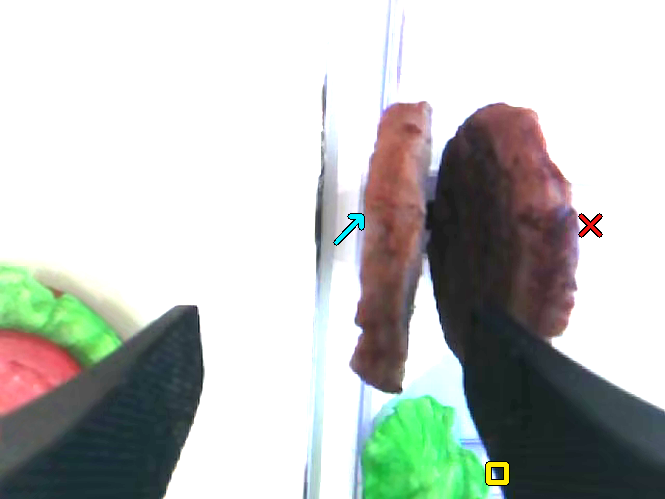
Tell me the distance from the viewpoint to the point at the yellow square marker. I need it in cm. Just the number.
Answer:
10.4
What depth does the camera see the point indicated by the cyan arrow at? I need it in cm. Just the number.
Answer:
21.6
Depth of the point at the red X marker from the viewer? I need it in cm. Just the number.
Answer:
22.4
